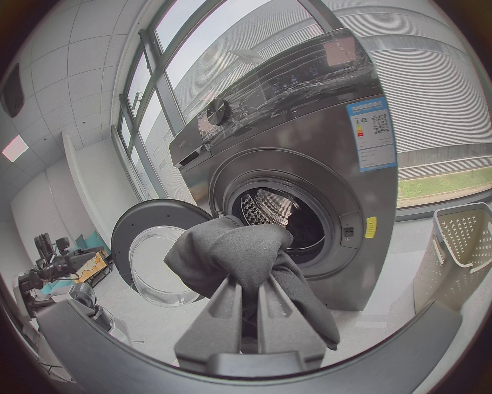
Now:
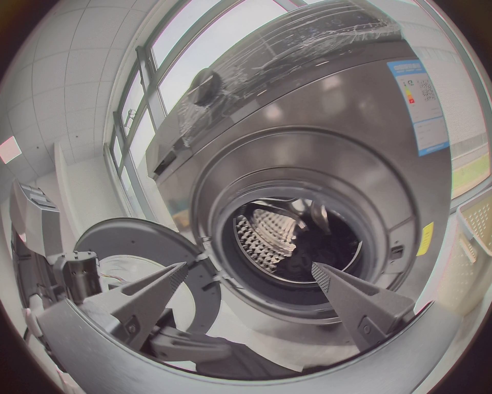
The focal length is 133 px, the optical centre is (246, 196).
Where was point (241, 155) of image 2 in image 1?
[245, 161]
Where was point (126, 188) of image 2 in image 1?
[136, 167]
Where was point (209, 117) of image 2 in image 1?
[223, 134]
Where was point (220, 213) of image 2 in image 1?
[231, 195]
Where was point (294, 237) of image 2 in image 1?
[290, 214]
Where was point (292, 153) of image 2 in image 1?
[277, 163]
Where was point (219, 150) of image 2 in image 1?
[231, 156]
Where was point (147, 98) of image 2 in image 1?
[155, 81]
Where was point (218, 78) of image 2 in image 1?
[228, 107]
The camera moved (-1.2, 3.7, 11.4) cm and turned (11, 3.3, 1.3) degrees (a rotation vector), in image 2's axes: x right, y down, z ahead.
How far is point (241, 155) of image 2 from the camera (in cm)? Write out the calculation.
Match in image 1: (245, 161)
Lens distortion: small
Corrected for the turn = (245, 161) rotated by (-11, -3.3, -1.3) degrees = (237, 187)
Disparity in y = 187 - 155 = 32 px
Pixels from centre = 187 - 196 = -9 px
Depth = (focal length * move down - pixels from centre * move ahead) / disparity = (133 * 3.7 - (-9) * 11.4) / 32 = (492.1 - (-102.6)) / 32 = 594.7 / 32 = 18.6 cm
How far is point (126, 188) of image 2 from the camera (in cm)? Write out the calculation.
Match in image 1: (136, 167)
Lens distortion: too large to triangulate
Estimated depth ≈ 258.2 cm
